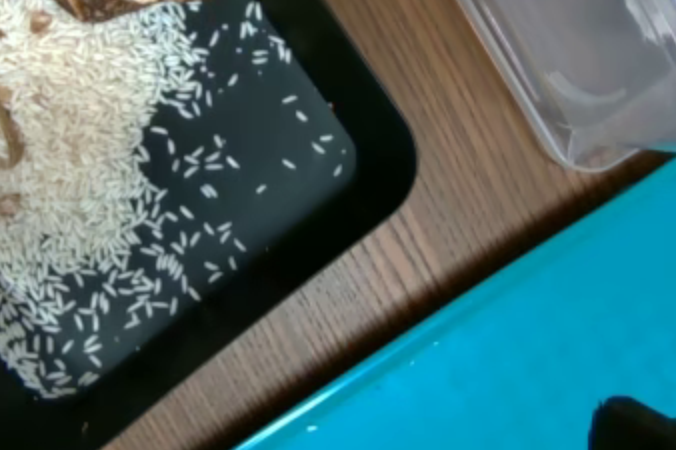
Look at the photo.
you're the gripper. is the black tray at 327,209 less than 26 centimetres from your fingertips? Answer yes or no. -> yes
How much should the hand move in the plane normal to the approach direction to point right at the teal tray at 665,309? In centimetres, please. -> right by 19 centimetres; down by 12 centimetres
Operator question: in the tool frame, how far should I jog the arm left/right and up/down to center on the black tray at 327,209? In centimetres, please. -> right by 2 centimetres; down by 6 centimetres
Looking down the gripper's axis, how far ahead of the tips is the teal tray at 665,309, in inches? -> about 7 inches
